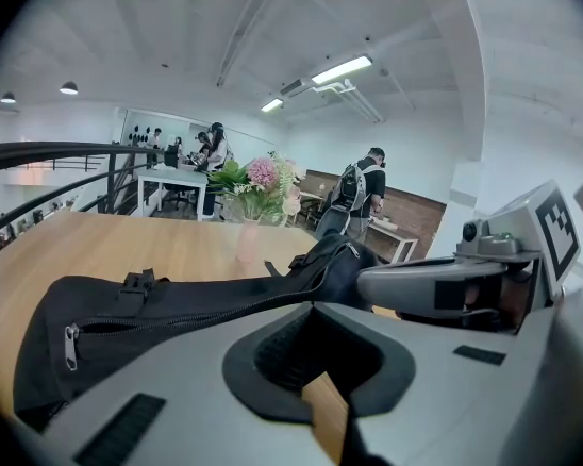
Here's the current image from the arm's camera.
From the lens, the point at (239, 120) is about 4.53 metres away.
The point at (270, 80) lies at roughly 3.14 metres from the camera.
The camera's distance to the point at (247, 171) comes out to 0.33 metres.
The range from the camera to the point at (396, 113) is 2.28 metres.
Out of the point at (287, 137) and the point at (426, 166), the one further from the camera is the point at (287, 137).
